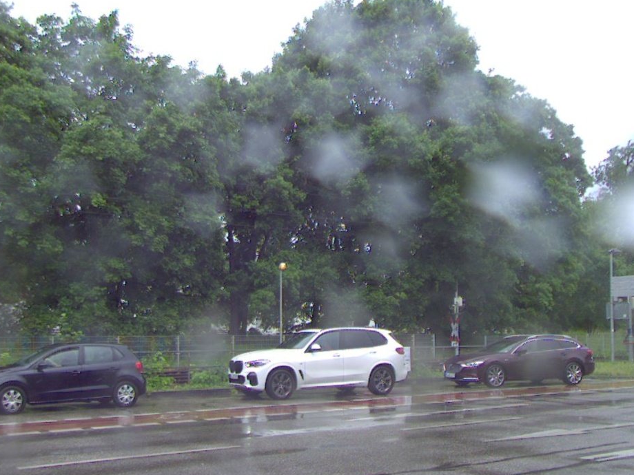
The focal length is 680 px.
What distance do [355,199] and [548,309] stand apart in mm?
24921

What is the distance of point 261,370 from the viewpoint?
53.5 feet

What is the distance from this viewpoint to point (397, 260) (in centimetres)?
3644

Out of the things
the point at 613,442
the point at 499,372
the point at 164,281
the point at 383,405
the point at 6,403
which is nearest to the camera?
the point at 613,442

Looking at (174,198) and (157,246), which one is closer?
(174,198)

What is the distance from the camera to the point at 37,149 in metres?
27.5

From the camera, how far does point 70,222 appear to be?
3436cm

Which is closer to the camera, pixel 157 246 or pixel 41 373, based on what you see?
pixel 41 373

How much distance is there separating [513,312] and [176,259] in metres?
21.5

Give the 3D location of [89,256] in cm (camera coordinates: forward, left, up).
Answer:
(2923, 1009, -77)

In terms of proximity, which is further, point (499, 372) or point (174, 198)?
point (174, 198)

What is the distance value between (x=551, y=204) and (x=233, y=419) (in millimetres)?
34902

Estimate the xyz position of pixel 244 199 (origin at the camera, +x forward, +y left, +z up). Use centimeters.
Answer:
(3487, 380, 184)

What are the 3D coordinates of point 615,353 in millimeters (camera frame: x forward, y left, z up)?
(27219, -11339, -4335)

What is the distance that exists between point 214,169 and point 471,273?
15842 mm

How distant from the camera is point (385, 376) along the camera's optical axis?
18.0m

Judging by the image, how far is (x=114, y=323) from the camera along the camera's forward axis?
2916cm

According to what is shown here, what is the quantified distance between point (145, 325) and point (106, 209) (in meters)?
7.20

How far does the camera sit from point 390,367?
59.6 feet

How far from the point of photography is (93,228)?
115 feet

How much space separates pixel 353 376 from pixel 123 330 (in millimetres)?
14986

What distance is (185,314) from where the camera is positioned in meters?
31.6

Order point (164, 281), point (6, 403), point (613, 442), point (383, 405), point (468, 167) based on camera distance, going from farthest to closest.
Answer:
point (468, 167) > point (164, 281) > point (383, 405) > point (6, 403) > point (613, 442)
